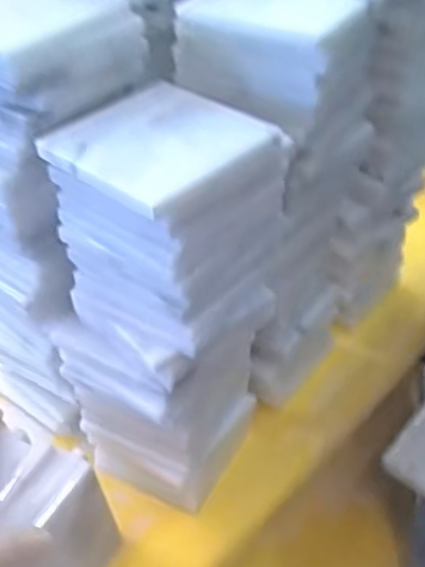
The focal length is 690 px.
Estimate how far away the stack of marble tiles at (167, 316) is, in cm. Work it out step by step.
Edge pixels: (175, 85), (134, 486)
True size ≈ 28.9 cm
Size in pixels = sqrt((175 - 134)^2 + (486 - 85)^2) = 403 px
Depth = focal length * true size / size in pixels = 690 * 28.9 / 403 = 49.5 cm
